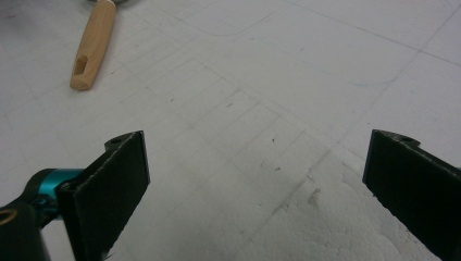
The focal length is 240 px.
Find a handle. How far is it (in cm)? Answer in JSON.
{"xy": [97, 34], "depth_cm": 21.6}
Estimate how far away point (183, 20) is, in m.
0.25
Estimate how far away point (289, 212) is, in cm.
12.3
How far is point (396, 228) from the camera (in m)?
0.11
